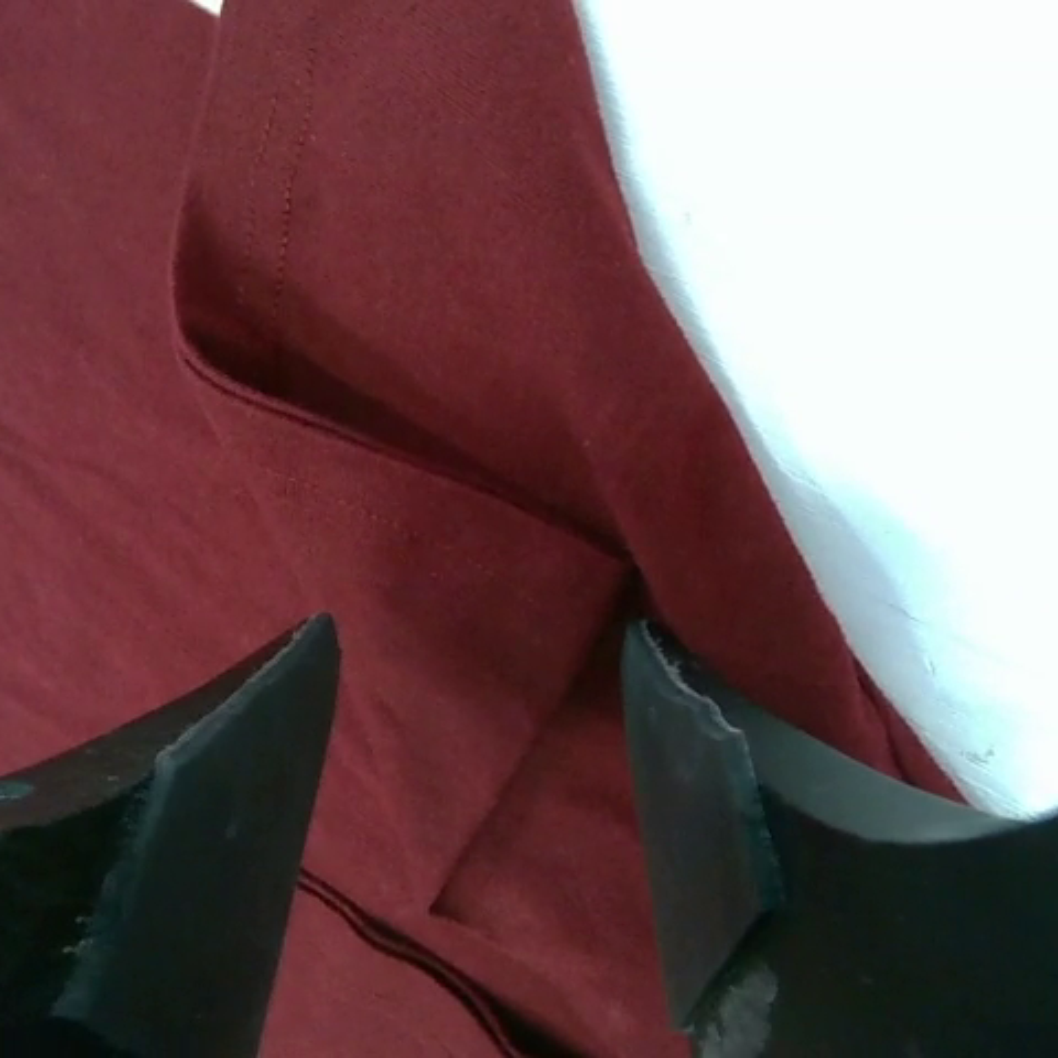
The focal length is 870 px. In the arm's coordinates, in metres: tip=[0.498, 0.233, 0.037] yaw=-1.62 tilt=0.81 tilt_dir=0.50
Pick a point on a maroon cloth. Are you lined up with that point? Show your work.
Maroon cloth: at (243, 325)
Where the gripper would land if lowered straight down: (503, 625)
Error right in the image: about -0.058 m
Error up in the image: about 0.053 m
Image right, in the arm's axes = (cos(yaw), sin(yaw)) = (cos(-1.62), sin(-1.62)) = (-0.049, -0.999)
Image up, in the arm's axes = (-sin(yaw), cos(yaw)) = (0.999, -0.049)
Move = error right * image right + error up * image up = -0.058 * (-0.049, -0.999) + 0.053 * (0.999, -0.049) = (0.056, 0.055) m
Target = tip + move = (0.498, 0.233) + (0.056, 0.055) = (0.554, 0.288) m
Distance to move = sqrt(0.056^2 + 0.055^2) = 0.078 m
Lined up (within 0.02 m)? 0.078 >= 0.02, so no
